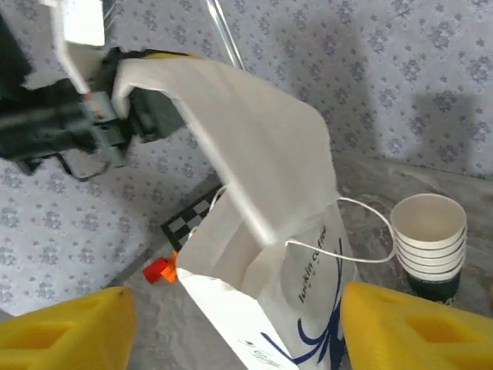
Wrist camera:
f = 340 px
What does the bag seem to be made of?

It seems to be made of paper.

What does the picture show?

A robot arm holds something white above an open white bag with string handles, next to a stack of cups, with yellow gripper fingers at the bottom edge and patterned wallpaper behind.

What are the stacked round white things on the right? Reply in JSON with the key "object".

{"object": "paper cups"}

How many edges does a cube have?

A cube has 12 edges.

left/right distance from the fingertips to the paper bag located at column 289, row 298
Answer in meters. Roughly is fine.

Close to 0.06 m right.

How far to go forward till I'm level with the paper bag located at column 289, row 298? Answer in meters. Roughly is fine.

0.19 m along the approach axis.

